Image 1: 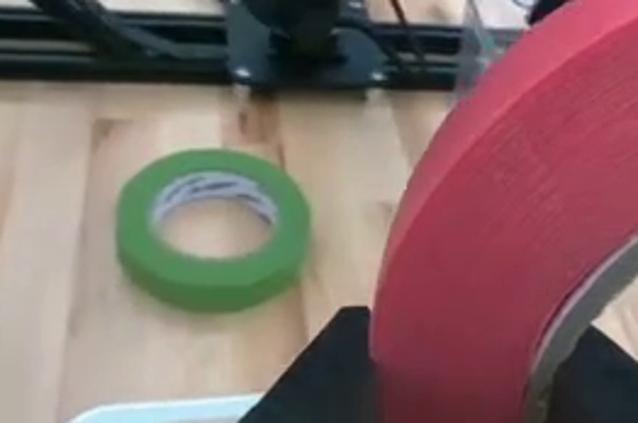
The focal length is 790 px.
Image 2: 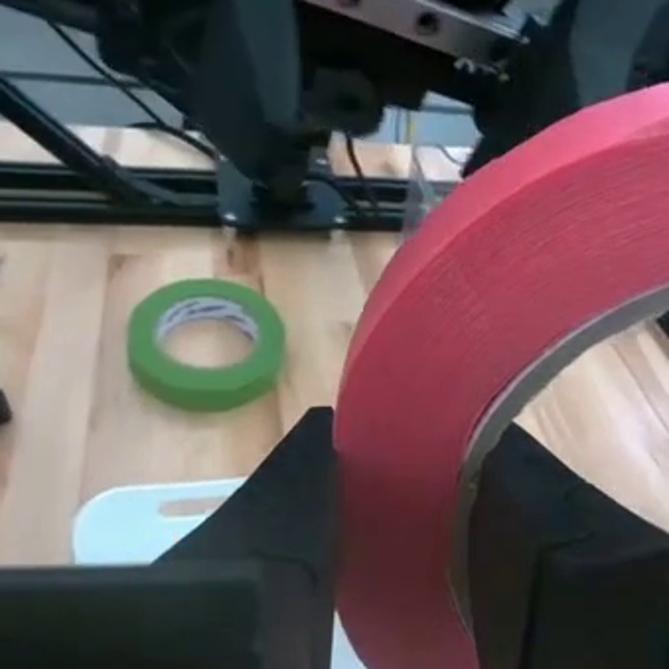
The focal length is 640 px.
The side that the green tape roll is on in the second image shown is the left.
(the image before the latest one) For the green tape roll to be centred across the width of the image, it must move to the right.
